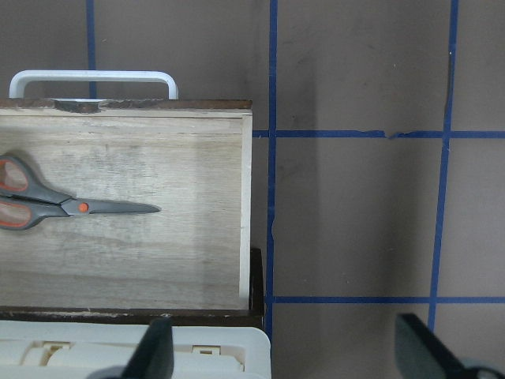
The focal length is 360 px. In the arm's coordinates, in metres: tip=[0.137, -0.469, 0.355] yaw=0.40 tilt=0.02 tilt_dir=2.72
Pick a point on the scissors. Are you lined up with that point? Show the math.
Scissors: pixel (27, 201)
Spot straight below the gripper: (267, 211)
Offset right in the image ≈ -0.259 m
Offset up in the image ≈ 0.034 m
Image right, in the arm's axes = (cos(yaw), sin(yaw)) = (cos(0.40), sin(0.40)) = (0.921, 0.389)
Image up, in the arm's axes = (-sin(yaw), cos(yaw)) = (-0.389, 0.921)
Move = offset right × image right + offset up × image up = -0.259 × (0.921, 0.389) + 0.034 × (-0.389, 0.921) = (-0.252, -0.069) m
Goal = tip + move = (0.137, -0.469) + (-0.252, -0.069) = (-0.115, -0.538) m
Length of the move = √((-0.252)² + (-0.069)²) = 0.261 m
Lined up (within 0.02 m)? 0.261 ≥ 0.02, so no
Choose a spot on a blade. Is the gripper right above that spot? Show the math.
Blade: pixel (76, 207)
Spot straight below the gripper: (267, 211)
Offset right in the image ≈ -0.209 m
Offset up in the image ≈ 0.027 m
Image right, in the arm's axes = (cos(yaw), sin(yaw)) = (cos(0.40), sin(0.40)) = (0.921, 0.389)
Image up, in the arm's axes = (-sin(yaw), cos(yaw)) = (-0.389, 0.921)
Move = offset right × image right + offset up × image up = -0.209 × (0.921, 0.389) + 0.027 × (-0.389, 0.921) = (-0.203, -0.056) m
Goal = tip + move = (0.137, -0.469) + (-0.203, -0.056) = (-0.066, -0.525) m
Length of the move = √((-0.203)² + (-0.056)²) = 0.211 m
Lined up (within 0.02 m)? 0.211 ≥ 0.02, so no
